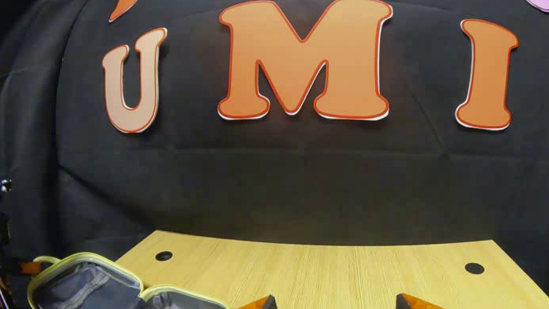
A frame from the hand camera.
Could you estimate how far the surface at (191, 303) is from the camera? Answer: About 374 mm from the camera.
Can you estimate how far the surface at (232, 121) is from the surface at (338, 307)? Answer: Somewhere around 475 mm.
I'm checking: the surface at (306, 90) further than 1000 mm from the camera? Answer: no
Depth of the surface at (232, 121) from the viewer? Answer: Roughly 552 mm.
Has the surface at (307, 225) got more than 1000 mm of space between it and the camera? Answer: no
